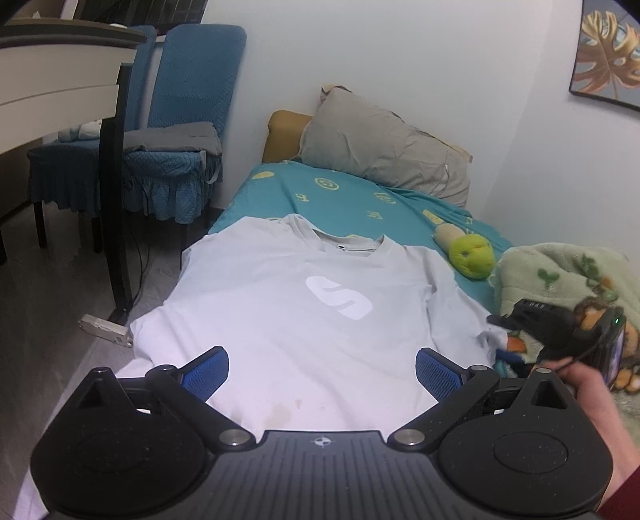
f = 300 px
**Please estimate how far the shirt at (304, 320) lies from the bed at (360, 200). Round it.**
Somewhere around 23 inches.

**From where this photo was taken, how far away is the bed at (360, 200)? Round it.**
Approximately 33 inches.

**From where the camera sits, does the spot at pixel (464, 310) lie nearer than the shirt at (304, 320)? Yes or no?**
No.

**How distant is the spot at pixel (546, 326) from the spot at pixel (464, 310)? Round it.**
~8 inches

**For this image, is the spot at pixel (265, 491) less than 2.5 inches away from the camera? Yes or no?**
Yes.

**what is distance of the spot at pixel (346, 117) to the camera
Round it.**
Maybe 38 inches.

